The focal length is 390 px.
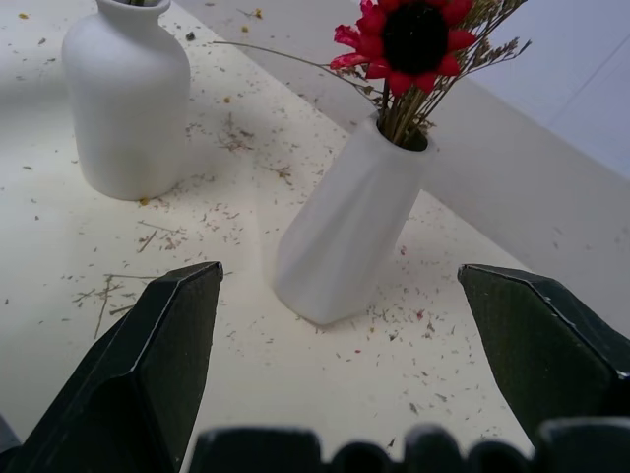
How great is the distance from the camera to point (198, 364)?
8.4 centimetres

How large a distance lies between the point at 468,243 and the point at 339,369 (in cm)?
20.5

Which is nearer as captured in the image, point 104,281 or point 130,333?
point 130,333

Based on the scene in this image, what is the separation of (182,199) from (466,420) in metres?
0.262

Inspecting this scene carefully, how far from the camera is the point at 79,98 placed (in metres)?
0.238

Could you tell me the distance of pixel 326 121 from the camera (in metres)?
0.451

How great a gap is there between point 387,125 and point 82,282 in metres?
0.204

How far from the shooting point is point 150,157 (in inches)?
10.51

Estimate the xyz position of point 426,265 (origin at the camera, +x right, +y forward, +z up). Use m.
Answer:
(0.103, 0.348, -0.026)

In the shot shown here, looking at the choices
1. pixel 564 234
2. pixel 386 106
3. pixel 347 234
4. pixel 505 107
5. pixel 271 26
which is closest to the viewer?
pixel 386 106

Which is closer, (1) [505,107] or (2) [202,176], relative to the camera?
(2) [202,176]

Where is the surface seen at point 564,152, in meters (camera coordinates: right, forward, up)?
(0.402, 0.615, 0.133)

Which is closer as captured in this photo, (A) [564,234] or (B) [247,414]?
(B) [247,414]

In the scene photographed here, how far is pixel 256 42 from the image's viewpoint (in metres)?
0.525

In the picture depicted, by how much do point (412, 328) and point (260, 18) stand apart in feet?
1.685

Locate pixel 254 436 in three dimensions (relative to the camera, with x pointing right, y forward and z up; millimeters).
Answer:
(-7, 47, -24)

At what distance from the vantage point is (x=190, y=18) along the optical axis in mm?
513

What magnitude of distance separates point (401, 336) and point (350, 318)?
40mm

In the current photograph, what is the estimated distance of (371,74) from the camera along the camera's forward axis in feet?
0.522

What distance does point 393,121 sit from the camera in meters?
0.189

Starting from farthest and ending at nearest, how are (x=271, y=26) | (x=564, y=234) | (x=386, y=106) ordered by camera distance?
(x=271, y=26), (x=564, y=234), (x=386, y=106)

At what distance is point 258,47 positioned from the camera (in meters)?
0.518

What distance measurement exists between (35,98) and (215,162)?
16.0 cm
